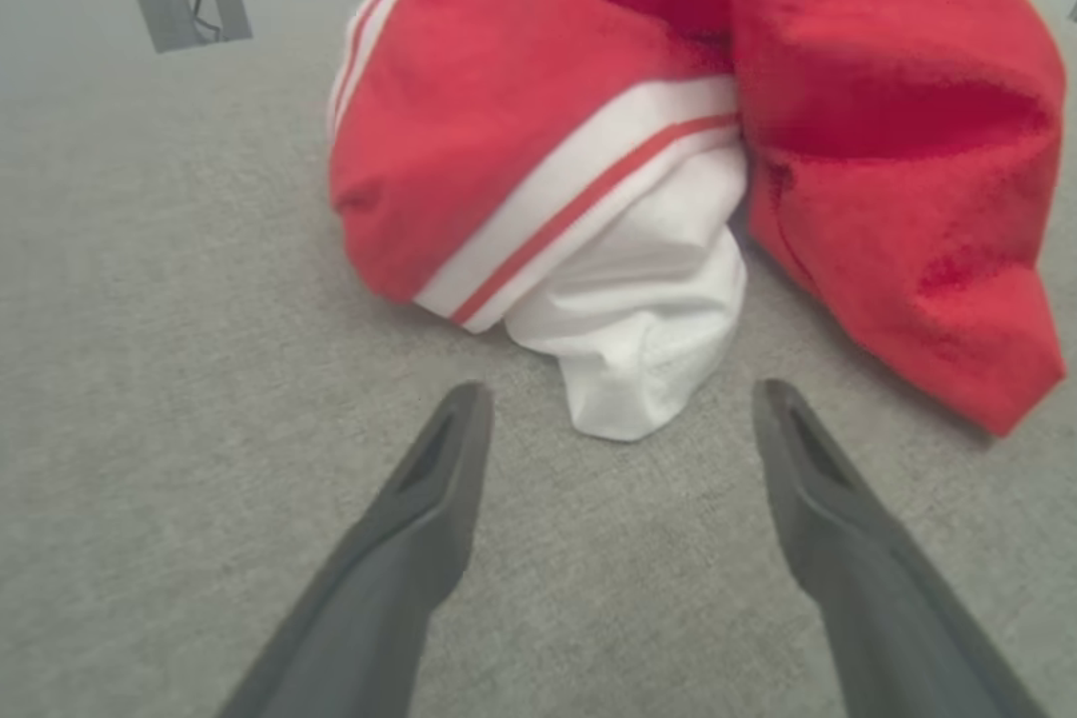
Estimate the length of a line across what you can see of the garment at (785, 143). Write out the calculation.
Real span ~ 15.8 cm
Endpoints: (331, 143), (1058, 143)
Span in pixels = 1058 - 331 = 727 px
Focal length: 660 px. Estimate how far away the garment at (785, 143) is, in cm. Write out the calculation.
Depth = focal length * real span / span in pixels = 660 * 15.8 / 727 = 14.3 cm
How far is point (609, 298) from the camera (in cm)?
13.8
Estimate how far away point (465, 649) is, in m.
0.110
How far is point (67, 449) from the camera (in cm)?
12.3
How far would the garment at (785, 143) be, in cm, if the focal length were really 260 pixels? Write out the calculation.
Depth = focal length * real span / span in pixels = 260 * 15.8 / 727 = 5.7 cm
